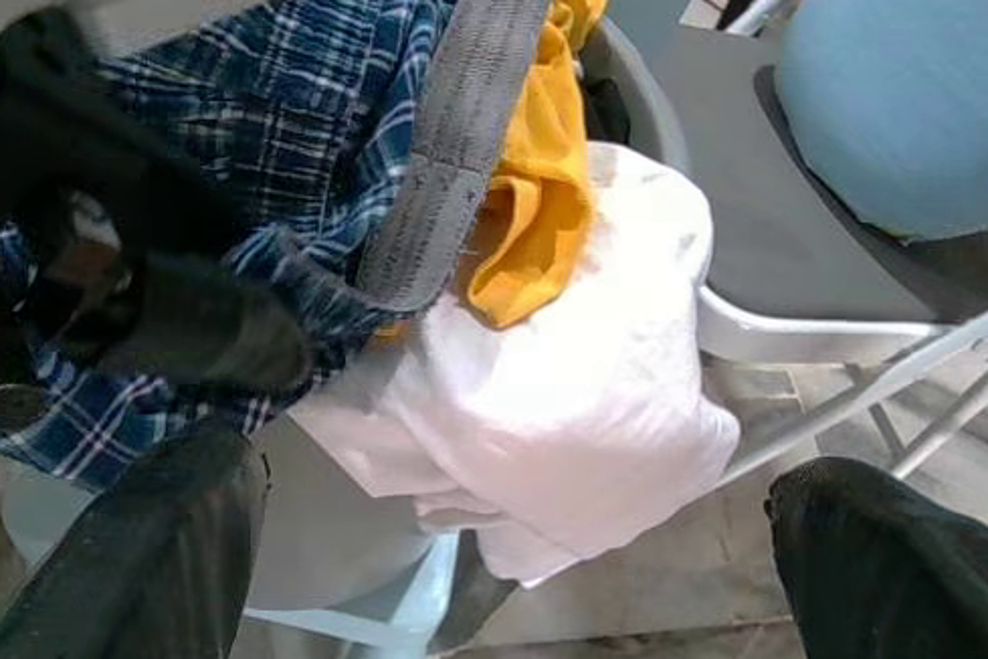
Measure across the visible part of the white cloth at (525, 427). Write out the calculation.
Real size ~ 15.3 cm
Opposite edges: (421, 520), (707, 266)
Size in pixels = sqrt((707 - 421)**2 + (520 - 266)**2) = 383 px
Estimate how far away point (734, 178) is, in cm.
67.6
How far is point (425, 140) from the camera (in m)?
0.26
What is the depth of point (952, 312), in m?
0.67
